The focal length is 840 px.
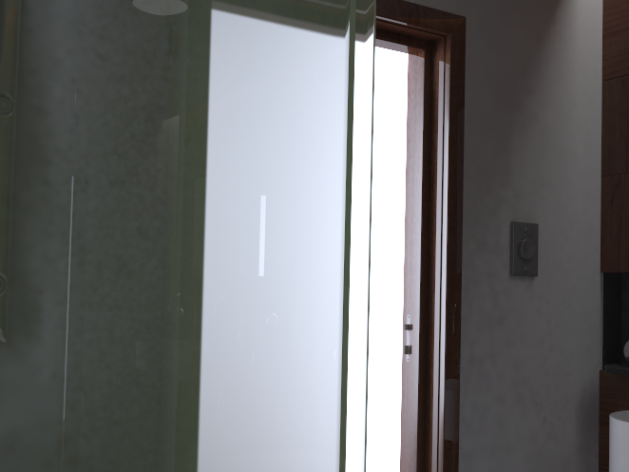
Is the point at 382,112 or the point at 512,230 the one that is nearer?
the point at 512,230

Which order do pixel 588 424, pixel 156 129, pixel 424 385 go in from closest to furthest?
pixel 156 129 → pixel 424 385 → pixel 588 424

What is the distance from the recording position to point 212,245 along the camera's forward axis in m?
1.18

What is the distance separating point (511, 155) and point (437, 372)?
2.30ft

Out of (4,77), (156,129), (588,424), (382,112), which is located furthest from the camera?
(382,112)

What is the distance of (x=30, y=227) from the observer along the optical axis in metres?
1.05

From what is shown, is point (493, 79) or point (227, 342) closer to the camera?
point (227, 342)

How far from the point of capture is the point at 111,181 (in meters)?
1.11

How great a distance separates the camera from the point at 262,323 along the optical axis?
4.01 feet

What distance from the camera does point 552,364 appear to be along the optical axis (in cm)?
262

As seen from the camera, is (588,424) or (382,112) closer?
(588,424)

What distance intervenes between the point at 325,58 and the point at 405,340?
1.36m

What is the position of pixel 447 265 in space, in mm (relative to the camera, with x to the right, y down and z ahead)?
(378, 84, 2399)

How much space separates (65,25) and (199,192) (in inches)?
10.9

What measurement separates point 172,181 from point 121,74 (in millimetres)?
157

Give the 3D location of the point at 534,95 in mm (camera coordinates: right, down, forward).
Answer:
(683, -436, 2622)

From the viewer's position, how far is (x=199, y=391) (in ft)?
3.82

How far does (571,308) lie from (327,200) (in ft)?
5.31

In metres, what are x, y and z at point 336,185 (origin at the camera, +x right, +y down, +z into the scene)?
(0.03, -0.08, 1.30)

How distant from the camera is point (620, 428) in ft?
7.16

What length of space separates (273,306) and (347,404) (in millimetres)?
202

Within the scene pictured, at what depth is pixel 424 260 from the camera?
2.45 meters

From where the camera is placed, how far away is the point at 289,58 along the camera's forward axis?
1.27m
